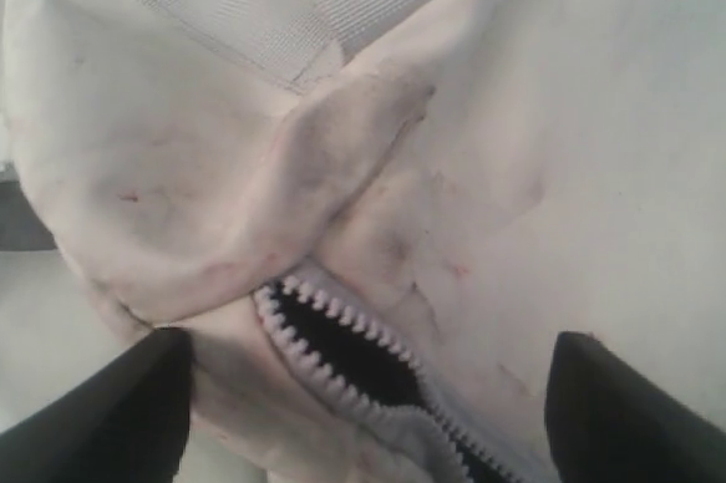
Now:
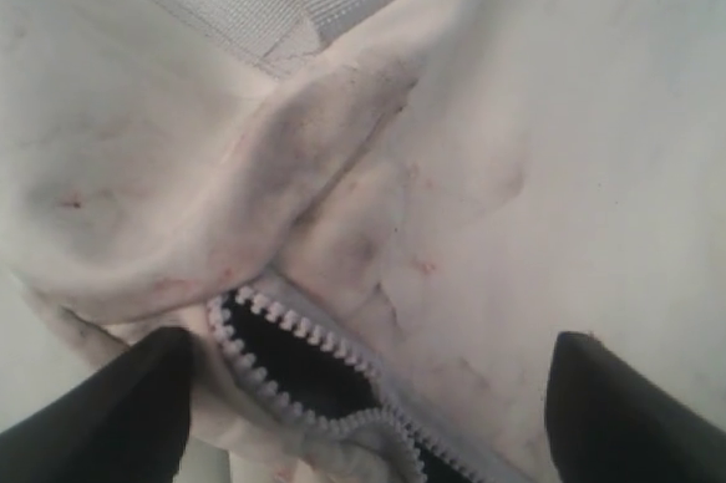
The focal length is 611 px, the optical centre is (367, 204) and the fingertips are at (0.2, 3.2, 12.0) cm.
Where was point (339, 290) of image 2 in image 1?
[378, 285]
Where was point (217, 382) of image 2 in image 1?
[267, 378]
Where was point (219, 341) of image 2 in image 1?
[269, 331]
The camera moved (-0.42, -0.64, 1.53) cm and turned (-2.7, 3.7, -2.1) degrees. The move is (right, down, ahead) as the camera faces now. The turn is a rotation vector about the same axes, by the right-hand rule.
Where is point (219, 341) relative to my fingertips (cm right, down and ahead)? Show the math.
In image 1: (269, 331)
Lens distortion: small
Corrected for the turn = (269, 331) rotated by (2.7, -3.7, 2.1) degrees = (225, 298)
Parallax in y = 298 - 341 = -43 px
Pixels from centre = 298 - 204 = 94 px
Depth = (focal length * move down - pixels from centre * move ahead) / parallax = (611 * (-0.64) - 94 * 1.53) / (-43) = (-391.04 - 143.82) / (-43) = -534.86 / (-43) = 12.4 cm
Right of the camera = (x - centre x) * depth / focal length = (219 - 367) * 12.4 / 611 = -3.0 cm
Down from the camera = (y - centre y) * depth / focal length = (341 - 204) * 12.4 / 611 = 2.8 cm
From the fingertips = (right, down, depth) - fingertips = (-3.0, 2.8, 12.4) - (0.2, 3.2, 12.0) = (-3.2, -0.4, 0.4) cm
Would the fingertips close on that exact spot? maybe
